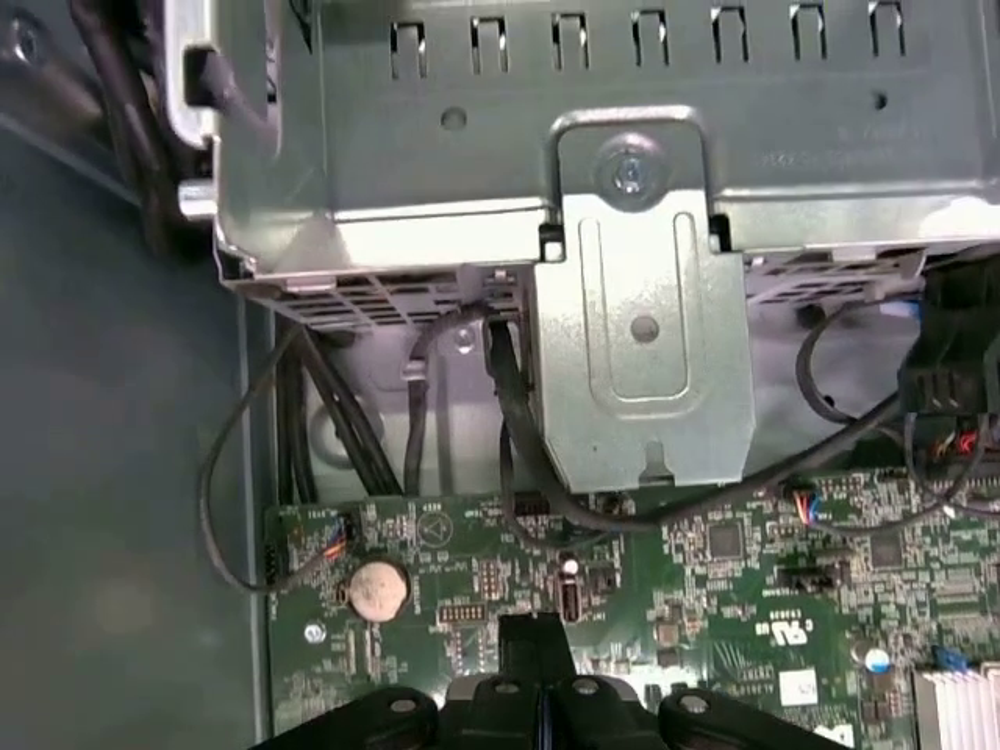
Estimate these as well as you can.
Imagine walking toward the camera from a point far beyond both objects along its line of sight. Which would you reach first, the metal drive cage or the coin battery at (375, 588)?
the coin battery
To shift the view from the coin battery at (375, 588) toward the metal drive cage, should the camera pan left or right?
right
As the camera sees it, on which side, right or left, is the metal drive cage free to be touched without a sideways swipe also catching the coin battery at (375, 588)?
right
